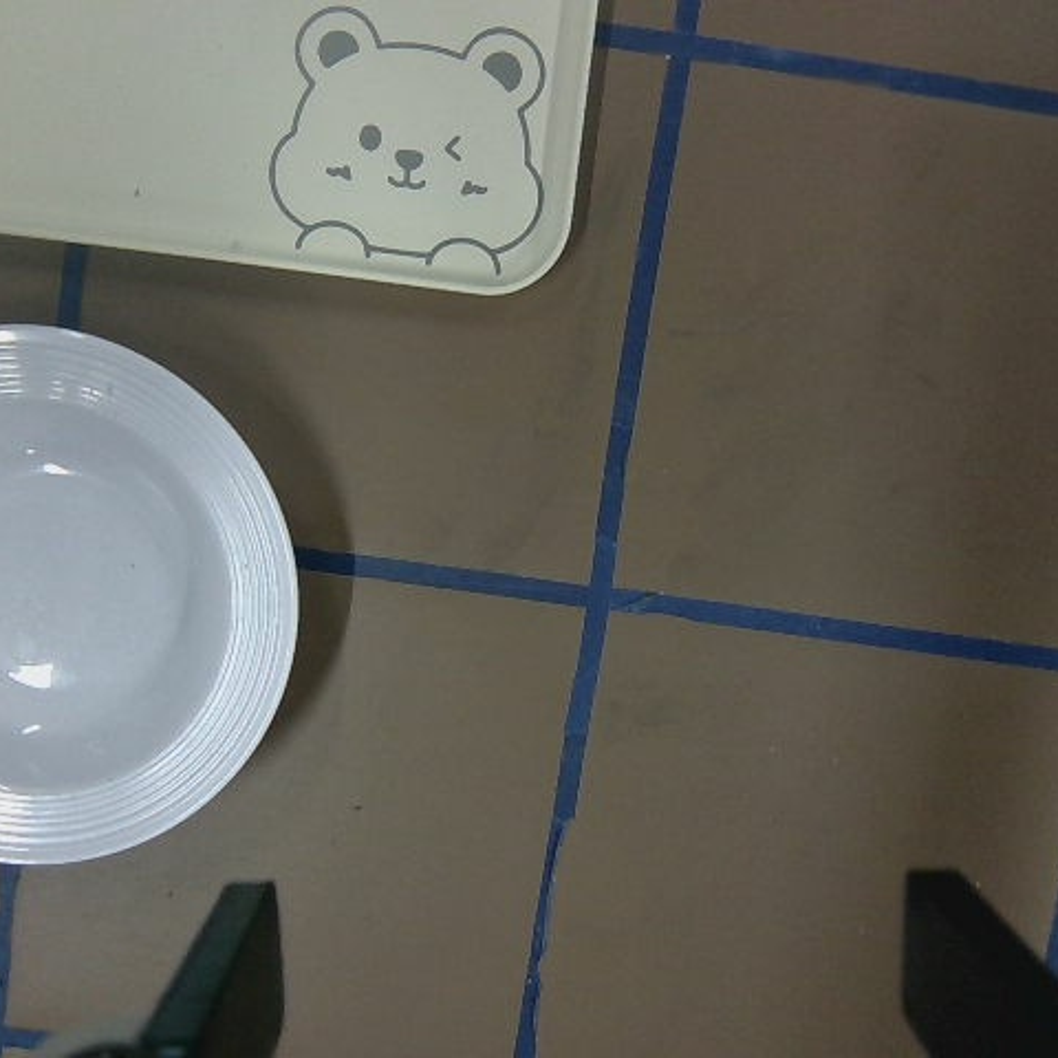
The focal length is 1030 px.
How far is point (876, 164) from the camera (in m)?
0.44
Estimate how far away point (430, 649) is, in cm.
45.9
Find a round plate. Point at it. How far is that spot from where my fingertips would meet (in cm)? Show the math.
Where the fingertips would meet: pixel (584, 898), depth ≈ 16.0 cm
Round plate: pixel (31, 591), depth ≈ 44.7 cm
Ahead = object depth - fingertip depth = 44.7 - 16.0 = 28.7 cm
Right of the fingertips ≈ -22.0 cm
Down from the fingertips ≈ -3.0 cm
Total distance = sqrt(ahead^2 + right^2 + down^2) = sqrt(28.7^2 + (-22.0)^2 + (-3.0)^2) = 36.3 cm
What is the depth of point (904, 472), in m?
0.45
